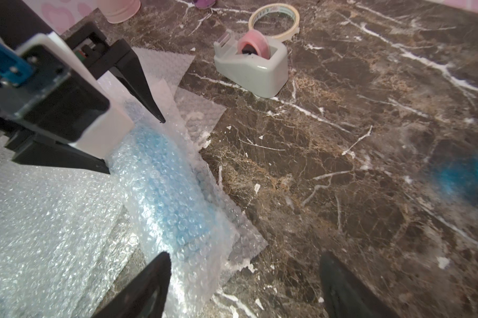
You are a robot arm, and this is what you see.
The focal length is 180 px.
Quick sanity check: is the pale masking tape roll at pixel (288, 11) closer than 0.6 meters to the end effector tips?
Yep

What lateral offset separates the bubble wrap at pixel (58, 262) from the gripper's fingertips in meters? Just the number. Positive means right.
-0.240

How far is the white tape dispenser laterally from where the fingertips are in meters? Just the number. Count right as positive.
0.008

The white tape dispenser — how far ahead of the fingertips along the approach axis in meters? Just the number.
0.206

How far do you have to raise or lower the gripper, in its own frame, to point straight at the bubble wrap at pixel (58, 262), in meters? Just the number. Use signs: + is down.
0.125

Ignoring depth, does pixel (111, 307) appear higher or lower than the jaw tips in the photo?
Lower

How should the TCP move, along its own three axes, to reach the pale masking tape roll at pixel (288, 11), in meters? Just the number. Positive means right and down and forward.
0.081, -0.170, 0.350

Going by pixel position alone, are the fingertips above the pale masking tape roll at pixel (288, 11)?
Nope

